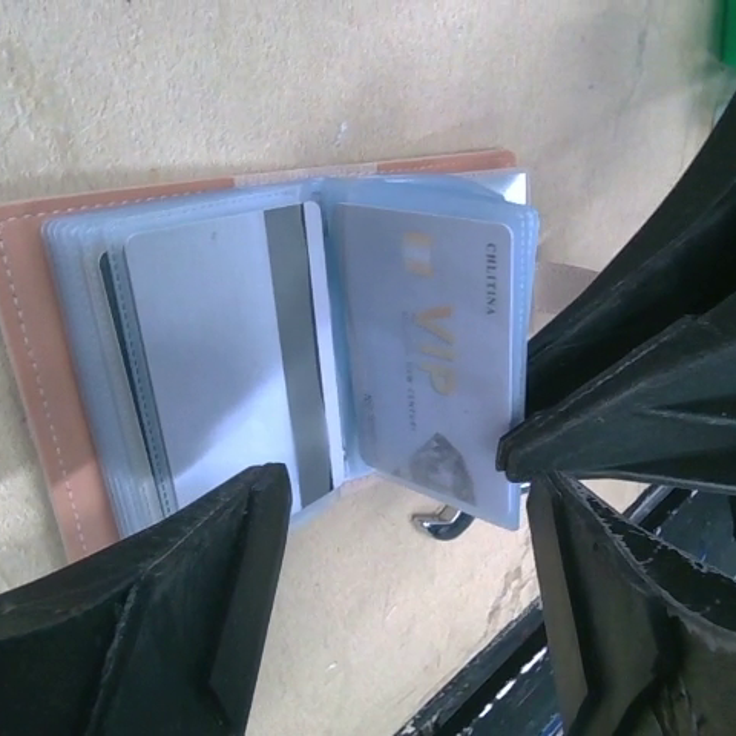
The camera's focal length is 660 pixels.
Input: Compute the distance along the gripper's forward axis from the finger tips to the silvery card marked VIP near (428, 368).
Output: 1.5 inches.
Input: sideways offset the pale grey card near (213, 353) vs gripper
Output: Left by 1.9 inches.
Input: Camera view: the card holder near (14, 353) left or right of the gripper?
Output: Left.
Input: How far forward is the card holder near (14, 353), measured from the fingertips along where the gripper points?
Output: 0.8 inches.
